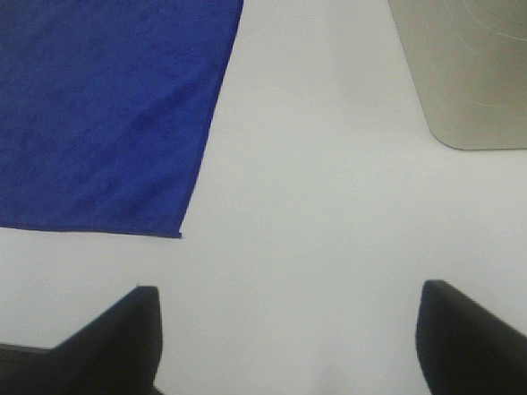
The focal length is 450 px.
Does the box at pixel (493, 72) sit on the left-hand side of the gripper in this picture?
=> no
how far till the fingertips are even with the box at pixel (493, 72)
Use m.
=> 0.250 meters
